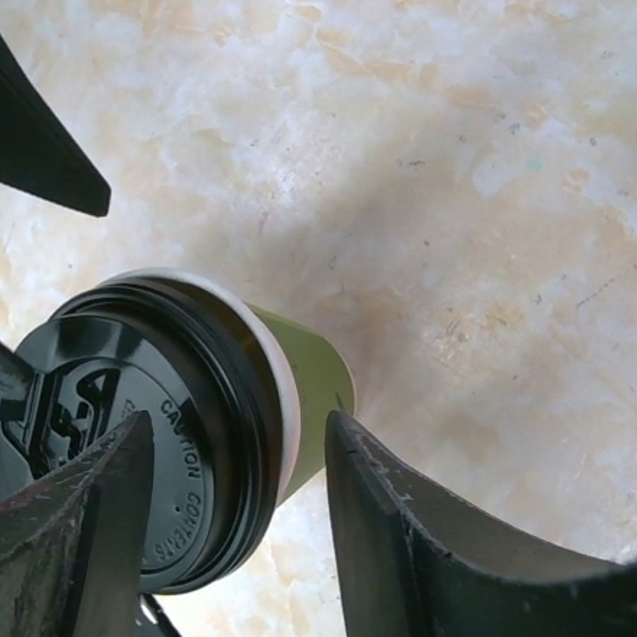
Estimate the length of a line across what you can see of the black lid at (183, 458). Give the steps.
Actual size ≈ 8.1 cm
Opposite edges: (57, 312), (258, 544)
Size in the image = √((258 - 57)² + (544 - 312)²) = 307 px
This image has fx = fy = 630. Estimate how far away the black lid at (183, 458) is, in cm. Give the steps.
Depth = focal length × actual size / size in the image = 630 × 8.1 / 307 = 16.6 cm
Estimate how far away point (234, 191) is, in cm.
29.3
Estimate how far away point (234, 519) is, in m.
0.156
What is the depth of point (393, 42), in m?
0.262
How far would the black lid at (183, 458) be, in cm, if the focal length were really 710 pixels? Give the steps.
Depth = focal length × actual size / size in the image = 710 × 8.1 / 307 = 18.7 cm
